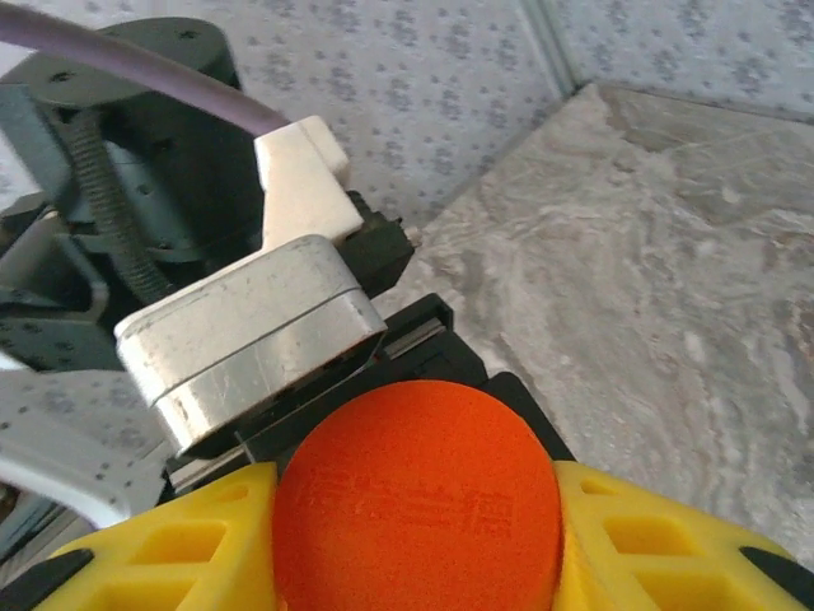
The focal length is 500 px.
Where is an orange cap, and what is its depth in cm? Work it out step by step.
Position in the image: (416, 502)
Edge pixels: (276, 495), (558, 495)
Size in the image = 558 − 276 = 282 px
Physical size ≈ 4.5 cm
Depth = focal length × physical size ÷ size in the image = 500 × 4.5 ÷ 282 = 8.0 cm
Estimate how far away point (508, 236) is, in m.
0.651
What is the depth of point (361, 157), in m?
0.754
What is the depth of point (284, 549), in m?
0.075
